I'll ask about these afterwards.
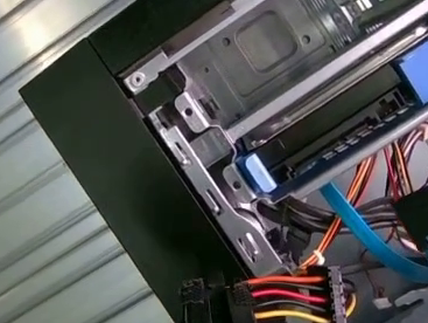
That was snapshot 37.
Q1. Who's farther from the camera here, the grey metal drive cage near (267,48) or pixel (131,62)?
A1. The grey metal drive cage near (267,48)

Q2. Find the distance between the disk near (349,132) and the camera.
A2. 19.7 centimeters

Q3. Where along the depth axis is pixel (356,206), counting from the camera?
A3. 31.0 centimeters

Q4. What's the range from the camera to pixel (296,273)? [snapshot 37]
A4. 18.9 centimeters

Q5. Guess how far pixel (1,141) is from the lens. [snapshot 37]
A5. 36.0 centimeters

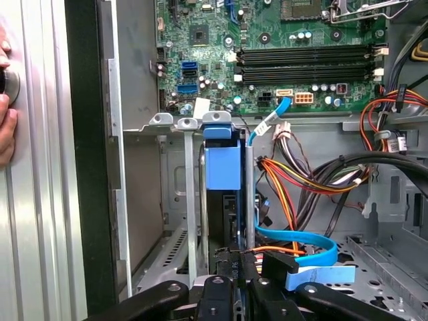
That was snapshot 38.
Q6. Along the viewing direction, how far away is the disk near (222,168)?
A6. 16.5 centimeters

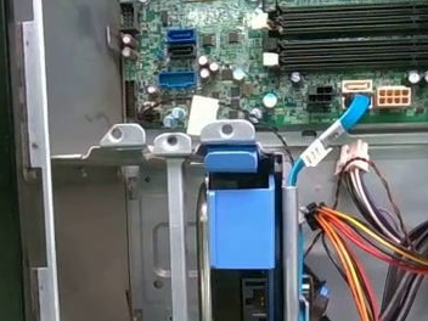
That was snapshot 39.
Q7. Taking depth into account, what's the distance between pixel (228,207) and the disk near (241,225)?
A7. 0.7 centimeters

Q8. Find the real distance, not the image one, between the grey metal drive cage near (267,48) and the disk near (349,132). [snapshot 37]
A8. 15.9 centimeters

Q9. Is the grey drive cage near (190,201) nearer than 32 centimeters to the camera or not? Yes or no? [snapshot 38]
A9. Yes

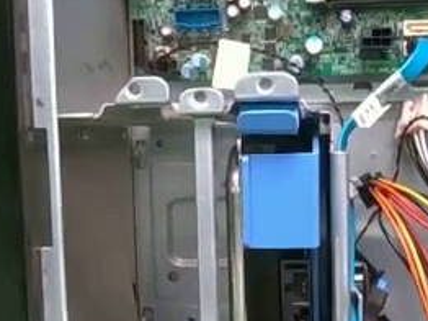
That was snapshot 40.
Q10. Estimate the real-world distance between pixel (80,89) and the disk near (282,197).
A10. 12.1 centimeters

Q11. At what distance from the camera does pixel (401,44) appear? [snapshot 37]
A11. 19.3 centimeters

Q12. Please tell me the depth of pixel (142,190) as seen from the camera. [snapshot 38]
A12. 25.8 centimeters

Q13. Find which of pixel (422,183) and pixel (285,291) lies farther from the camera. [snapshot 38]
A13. Pixel (422,183)

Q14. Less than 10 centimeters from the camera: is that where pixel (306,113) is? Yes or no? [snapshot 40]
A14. No

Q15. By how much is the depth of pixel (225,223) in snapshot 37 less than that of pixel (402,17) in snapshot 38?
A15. 8.2 centimeters

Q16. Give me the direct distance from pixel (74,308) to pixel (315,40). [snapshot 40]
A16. 16.3 centimeters

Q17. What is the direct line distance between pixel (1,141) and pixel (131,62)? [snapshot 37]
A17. 23.3 centimeters

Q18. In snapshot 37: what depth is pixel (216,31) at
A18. 17.8 centimeters

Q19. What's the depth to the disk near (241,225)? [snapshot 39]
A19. 15.7 centimeters

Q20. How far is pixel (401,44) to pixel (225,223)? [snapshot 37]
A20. 10.3 centimeters

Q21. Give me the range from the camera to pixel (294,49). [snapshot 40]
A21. 31.6 centimeters

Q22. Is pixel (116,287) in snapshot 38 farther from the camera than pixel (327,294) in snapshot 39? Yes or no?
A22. No

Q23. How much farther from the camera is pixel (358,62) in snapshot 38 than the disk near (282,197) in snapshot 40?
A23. 9.9 centimeters

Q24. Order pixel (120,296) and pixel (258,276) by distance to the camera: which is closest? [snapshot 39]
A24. Pixel (258,276)

